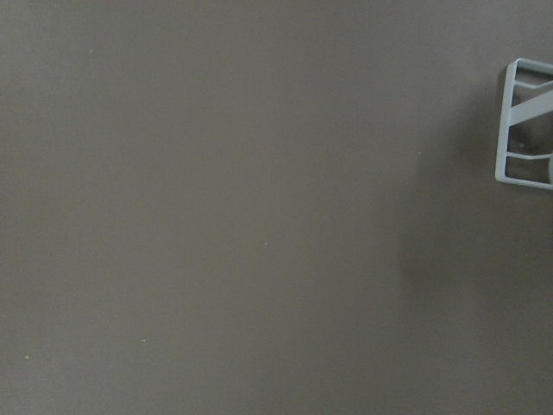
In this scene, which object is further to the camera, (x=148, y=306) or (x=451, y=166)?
(x=451, y=166)

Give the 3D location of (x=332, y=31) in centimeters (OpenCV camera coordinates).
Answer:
(5.8, -18.8, 42.3)

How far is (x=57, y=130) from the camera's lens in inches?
15.62

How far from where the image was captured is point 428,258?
41.5cm

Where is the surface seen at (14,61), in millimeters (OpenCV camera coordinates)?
(-262, -148, 398)

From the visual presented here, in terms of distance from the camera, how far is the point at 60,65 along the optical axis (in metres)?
0.401

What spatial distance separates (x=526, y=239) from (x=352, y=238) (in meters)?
0.188

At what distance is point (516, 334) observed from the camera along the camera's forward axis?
1.369ft

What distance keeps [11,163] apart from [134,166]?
0.387 ft

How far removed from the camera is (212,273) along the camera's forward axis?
399 millimetres

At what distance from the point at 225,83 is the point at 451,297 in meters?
0.320

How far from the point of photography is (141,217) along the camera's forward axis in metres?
0.398

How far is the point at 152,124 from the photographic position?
404 millimetres

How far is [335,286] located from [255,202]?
0.386 ft

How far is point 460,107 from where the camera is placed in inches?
16.83

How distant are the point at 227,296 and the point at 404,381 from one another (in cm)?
19.9

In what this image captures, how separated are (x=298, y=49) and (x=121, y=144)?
205 mm

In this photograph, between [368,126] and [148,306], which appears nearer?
[148,306]

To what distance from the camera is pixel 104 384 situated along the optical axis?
0.385 m

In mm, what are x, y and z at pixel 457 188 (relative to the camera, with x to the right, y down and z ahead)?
(190, -23, 422)
